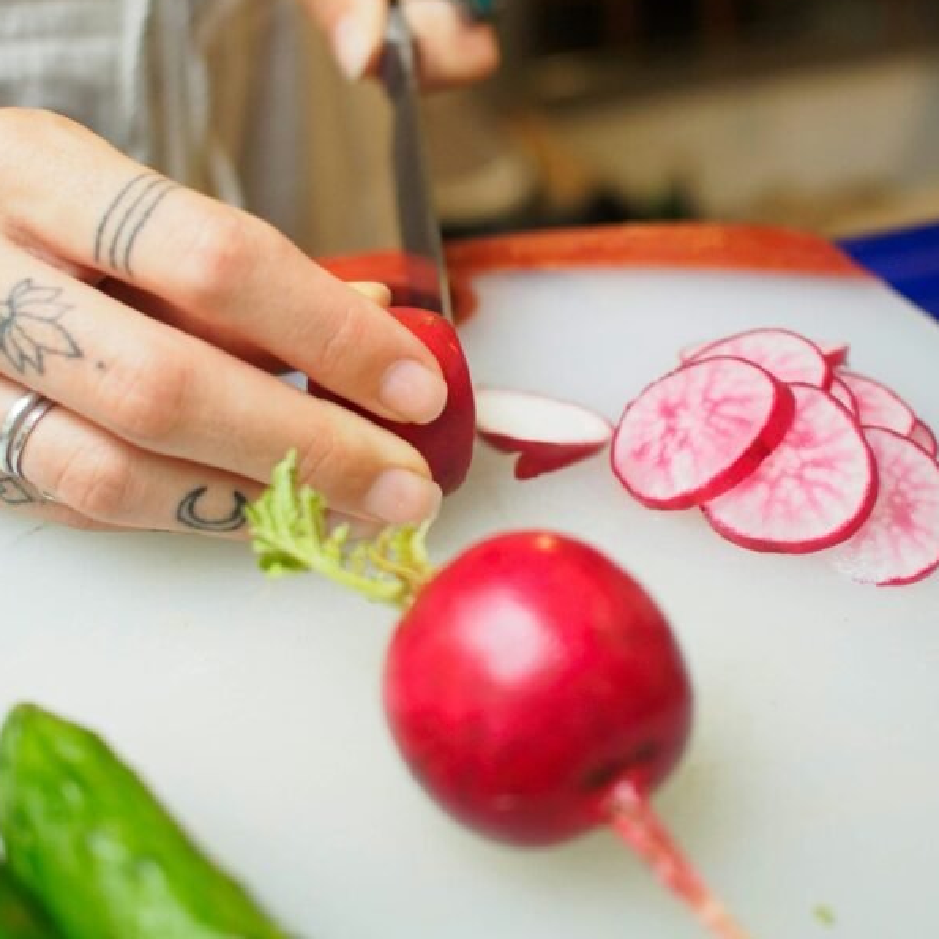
In reality, the whole red radish located at [534, 685] is 51 millimeters wide.
Based on the photo, the length of the radish slice located at [699, 431] is estimated at 41 millimeters.
Looking through the camera, the radish slice located at [699, 431] is about 458 millimeters away.
